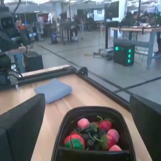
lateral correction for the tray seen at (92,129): right
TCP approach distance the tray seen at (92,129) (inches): 8.1
